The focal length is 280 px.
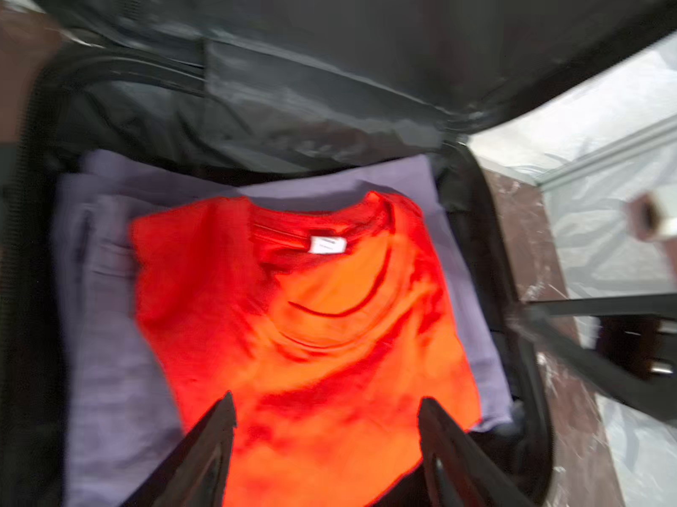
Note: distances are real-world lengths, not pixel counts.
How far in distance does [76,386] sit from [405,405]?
0.202 meters

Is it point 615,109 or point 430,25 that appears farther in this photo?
point 615,109

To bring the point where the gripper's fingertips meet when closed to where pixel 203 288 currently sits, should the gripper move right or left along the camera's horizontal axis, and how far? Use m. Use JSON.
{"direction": "left", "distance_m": 0.070}

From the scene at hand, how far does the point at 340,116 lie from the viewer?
0.228 m

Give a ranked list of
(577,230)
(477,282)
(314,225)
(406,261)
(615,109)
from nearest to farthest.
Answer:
(314,225)
(406,261)
(477,282)
(615,109)
(577,230)

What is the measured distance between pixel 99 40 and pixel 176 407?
7.35 inches

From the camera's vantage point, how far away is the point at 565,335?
185mm

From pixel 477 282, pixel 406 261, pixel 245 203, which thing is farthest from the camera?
pixel 477 282

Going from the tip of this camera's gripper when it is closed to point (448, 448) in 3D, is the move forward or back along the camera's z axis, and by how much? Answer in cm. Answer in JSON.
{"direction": "back", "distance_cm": 2.2}

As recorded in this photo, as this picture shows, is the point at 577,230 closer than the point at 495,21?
No

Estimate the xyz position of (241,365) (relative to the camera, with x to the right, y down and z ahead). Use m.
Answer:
(-0.056, 0.060, 0.162)

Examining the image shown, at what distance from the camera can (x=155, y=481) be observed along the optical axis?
0.060 meters

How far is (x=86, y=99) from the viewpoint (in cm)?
15.0

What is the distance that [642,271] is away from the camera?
0.592 meters

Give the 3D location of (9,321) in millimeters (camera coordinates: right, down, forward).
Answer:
(-125, 24, 103)

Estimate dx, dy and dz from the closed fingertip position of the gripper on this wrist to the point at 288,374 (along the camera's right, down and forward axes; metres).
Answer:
(-0.029, 0.024, 0.092)

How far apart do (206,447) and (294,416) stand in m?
0.115

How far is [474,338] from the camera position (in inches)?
11.58

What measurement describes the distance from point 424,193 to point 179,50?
243 mm

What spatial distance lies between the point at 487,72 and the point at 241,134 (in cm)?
21.2

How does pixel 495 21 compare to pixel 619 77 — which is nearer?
pixel 495 21

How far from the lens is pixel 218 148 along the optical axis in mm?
224

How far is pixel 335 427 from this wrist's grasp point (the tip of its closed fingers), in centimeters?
11.1

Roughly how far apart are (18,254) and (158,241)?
0.162ft

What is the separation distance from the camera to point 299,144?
0.242 m

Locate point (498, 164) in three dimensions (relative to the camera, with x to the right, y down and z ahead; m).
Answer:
(0.336, -0.176, 0.616)

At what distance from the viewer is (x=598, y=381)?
172 millimetres
